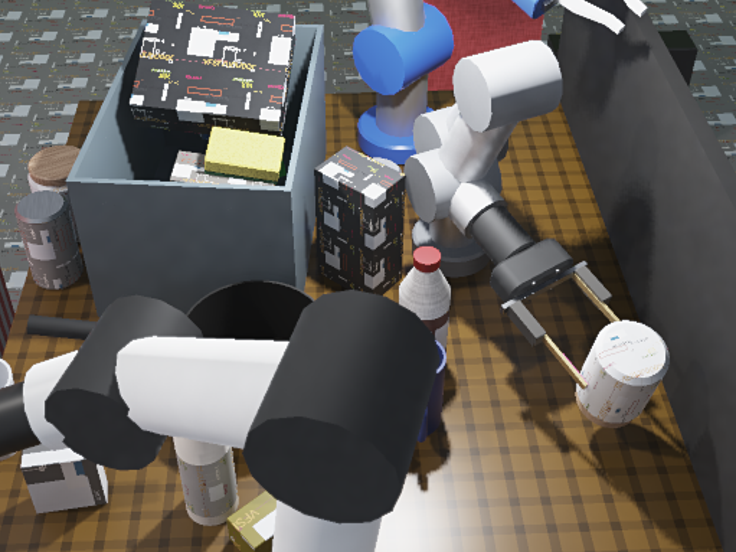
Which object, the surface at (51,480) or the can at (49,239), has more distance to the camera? the can at (49,239)
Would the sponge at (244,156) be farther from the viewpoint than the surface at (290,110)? no
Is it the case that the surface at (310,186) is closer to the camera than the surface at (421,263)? no
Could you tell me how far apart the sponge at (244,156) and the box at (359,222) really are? approximately 17 cm
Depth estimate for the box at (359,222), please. approximately 124 cm
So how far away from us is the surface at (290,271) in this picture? approximately 122 cm
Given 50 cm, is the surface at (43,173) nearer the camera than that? no
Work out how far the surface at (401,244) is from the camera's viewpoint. approximately 130 cm
